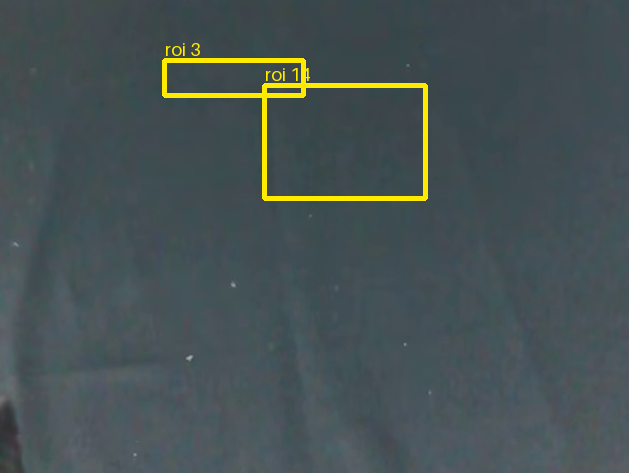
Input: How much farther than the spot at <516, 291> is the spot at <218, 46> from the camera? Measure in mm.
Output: The gap is 128 mm.
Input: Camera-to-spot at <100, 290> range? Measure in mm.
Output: Approximately 452 mm.
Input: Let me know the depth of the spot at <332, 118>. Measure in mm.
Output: Somewhere near 512 mm.
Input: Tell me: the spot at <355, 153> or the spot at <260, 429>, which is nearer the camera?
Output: The spot at <260, 429> is closest.
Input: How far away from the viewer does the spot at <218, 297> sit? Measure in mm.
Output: 443 mm from the camera.
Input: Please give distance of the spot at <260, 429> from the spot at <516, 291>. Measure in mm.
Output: Straight line: 132 mm.
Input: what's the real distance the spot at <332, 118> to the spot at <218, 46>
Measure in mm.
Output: roughly 96 mm
